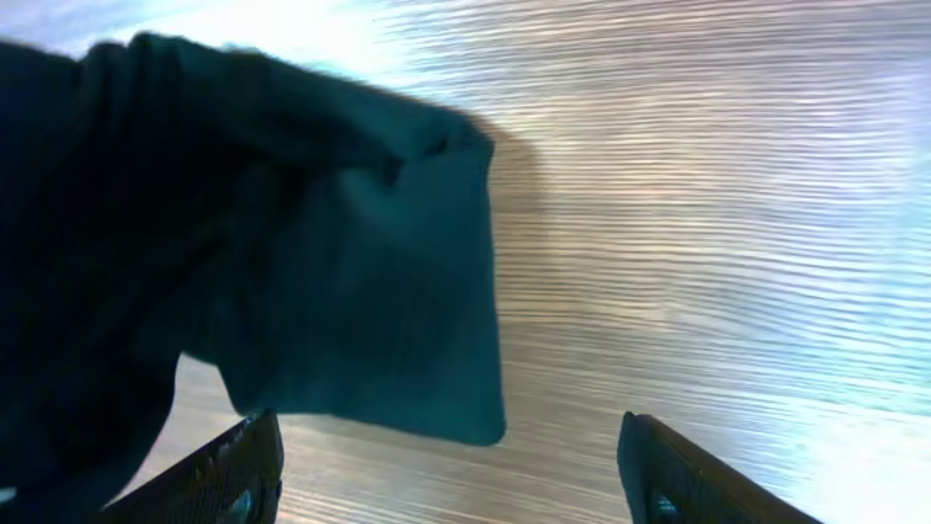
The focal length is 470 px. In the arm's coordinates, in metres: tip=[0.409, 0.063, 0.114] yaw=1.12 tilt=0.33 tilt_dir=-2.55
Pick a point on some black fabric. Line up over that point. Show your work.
Black fabric: at (248, 227)
Spot straight below the gripper: (543, 270)
Offset right in the picture ≈ -0.157 m
Offset up in the picture ≈ 0.008 m
Picture right, in the arm's axes = (cos(yaw), sin(yaw)) = (cos(1.12), sin(1.12)) = (0.436, 0.900)
Picture up, in the arm's axes = (-sin(yaw), cos(yaw)) = (-0.900, 0.436)
Move = offset right × picture right + offset up × picture up = -0.157 × (0.436, 0.900) + 0.008 × (-0.900, 0.436) = (-0.076, -0.138) m
Goal = tip + move = (0.409, 0.063) + (-0.076, -0.138) = (0.333, -0.075) m
Length of the move = √((-0.076)² + (-0.138)²) = 0.158 m
Lined up before moving (within 0.02 m)? 0.158 ≥ 0.02, so no
